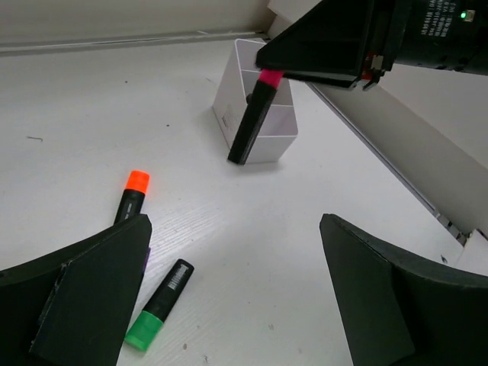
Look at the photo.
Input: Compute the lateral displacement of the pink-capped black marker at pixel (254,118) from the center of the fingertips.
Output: Probably 1.3 centimeters right.
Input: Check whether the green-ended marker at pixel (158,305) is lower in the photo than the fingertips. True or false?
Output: True.
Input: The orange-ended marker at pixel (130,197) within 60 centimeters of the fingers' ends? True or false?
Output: true
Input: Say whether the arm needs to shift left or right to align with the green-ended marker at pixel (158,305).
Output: For the green-ended marker at pixel (158,305), it's left.
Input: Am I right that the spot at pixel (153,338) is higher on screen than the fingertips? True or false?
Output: False.
